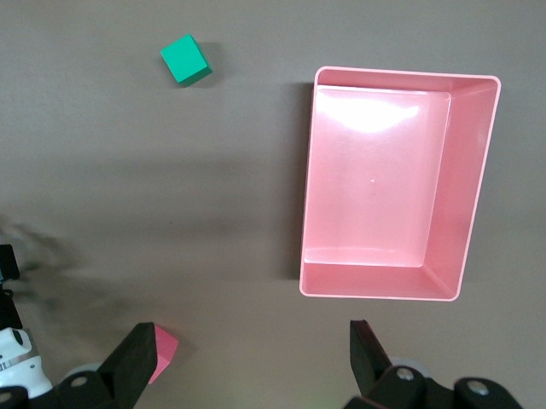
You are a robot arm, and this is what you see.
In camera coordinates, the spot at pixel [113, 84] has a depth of 20.0 inches.
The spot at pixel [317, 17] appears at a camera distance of 19.1 inches.
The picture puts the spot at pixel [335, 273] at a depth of 22.0 inches.
